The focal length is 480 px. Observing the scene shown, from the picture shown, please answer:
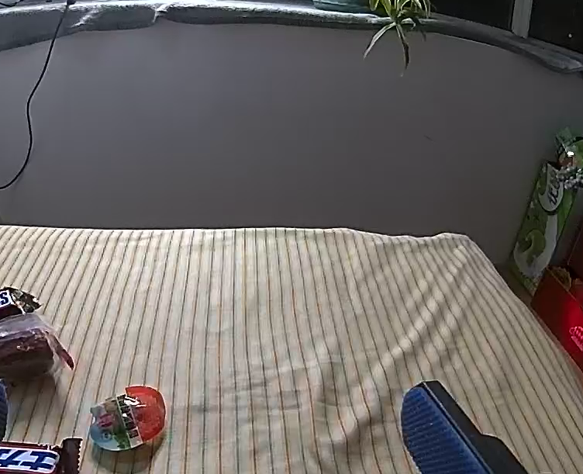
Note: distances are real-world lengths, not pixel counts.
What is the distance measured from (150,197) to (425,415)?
2.391 feet

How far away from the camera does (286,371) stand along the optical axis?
30.2 centimetres

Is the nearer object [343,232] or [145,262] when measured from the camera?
[145,262]

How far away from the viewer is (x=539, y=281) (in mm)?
862

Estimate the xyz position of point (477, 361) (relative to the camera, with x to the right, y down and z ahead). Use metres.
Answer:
(0.140, 0.090, 0.327)

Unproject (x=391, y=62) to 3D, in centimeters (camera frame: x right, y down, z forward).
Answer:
(16.8, -27.5, 71.9)

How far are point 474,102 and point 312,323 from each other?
1.973 ft

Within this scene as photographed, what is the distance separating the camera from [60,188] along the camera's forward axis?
2.426ft

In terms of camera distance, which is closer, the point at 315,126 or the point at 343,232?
the point at 343,232

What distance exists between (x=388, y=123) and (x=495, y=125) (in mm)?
214

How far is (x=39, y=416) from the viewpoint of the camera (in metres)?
0.24

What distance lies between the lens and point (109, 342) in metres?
0.30

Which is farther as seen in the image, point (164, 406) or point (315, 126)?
point (315, 126)

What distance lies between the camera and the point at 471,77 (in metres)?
0.75

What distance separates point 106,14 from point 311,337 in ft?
1.86

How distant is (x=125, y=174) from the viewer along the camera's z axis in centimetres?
74.5

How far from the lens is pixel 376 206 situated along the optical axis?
2.767ft
